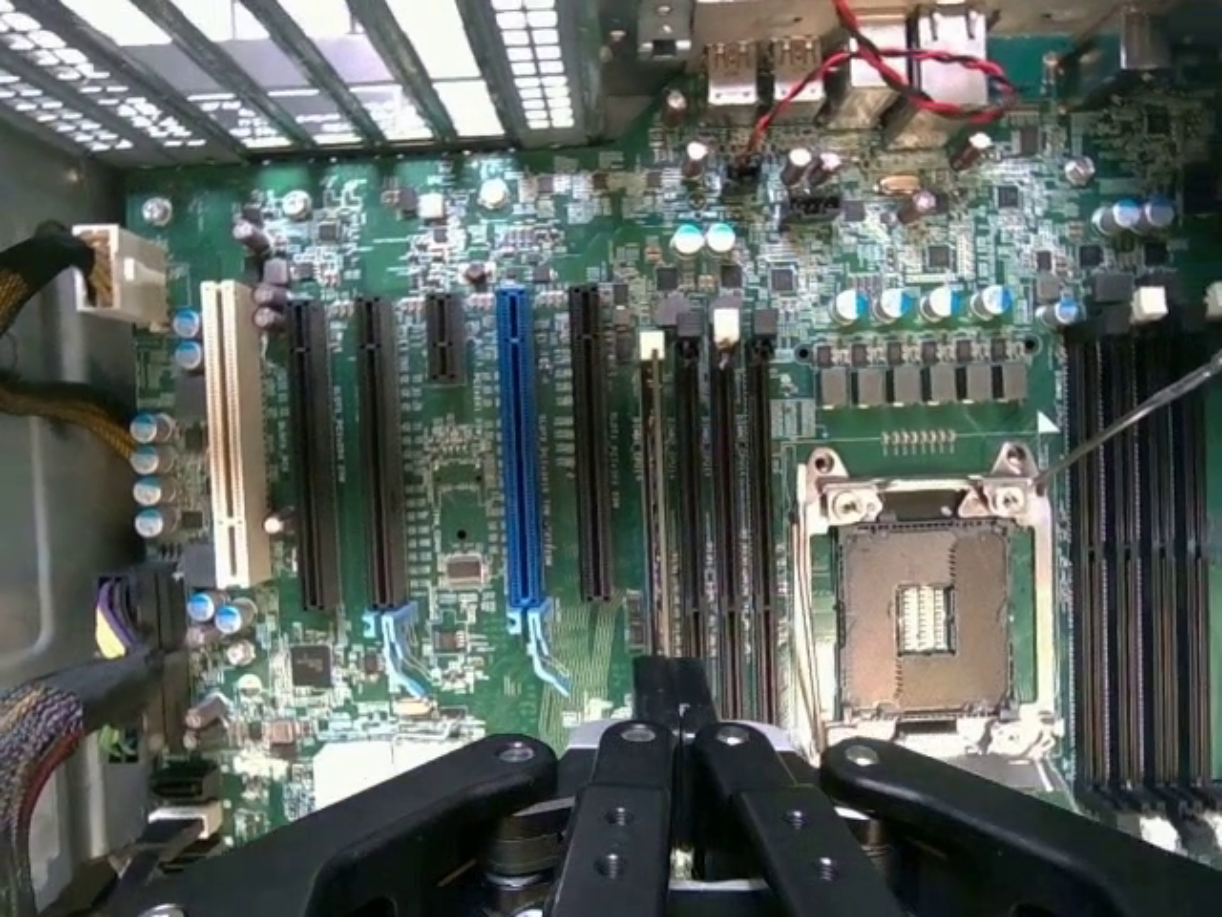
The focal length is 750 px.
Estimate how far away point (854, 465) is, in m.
0.220
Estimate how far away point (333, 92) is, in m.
0.185
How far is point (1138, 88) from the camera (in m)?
0.215
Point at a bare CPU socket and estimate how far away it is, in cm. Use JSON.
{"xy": [925, 612], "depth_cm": 22.0}
